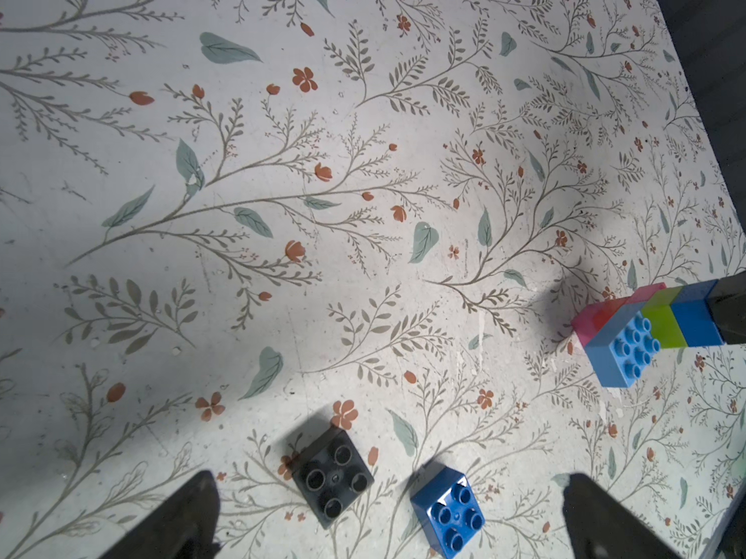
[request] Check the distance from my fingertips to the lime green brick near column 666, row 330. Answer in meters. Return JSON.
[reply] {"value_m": 0.236}
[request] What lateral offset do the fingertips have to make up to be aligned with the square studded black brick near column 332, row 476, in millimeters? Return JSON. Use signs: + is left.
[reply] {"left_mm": 34}
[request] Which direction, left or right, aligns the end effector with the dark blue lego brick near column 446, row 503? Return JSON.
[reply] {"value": "right"}
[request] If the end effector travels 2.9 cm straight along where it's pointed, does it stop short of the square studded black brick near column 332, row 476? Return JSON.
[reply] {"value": true}
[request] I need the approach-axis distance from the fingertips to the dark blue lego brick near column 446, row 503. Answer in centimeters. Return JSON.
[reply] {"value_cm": 6.1}
